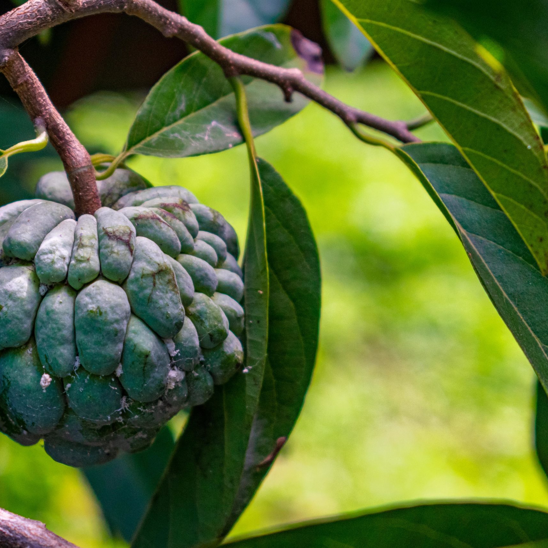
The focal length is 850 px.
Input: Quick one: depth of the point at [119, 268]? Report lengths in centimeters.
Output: 20
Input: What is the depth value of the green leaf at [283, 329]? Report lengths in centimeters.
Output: 24
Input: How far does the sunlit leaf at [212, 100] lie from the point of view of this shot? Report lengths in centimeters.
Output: 25
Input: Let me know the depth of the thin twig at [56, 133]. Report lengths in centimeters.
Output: 21
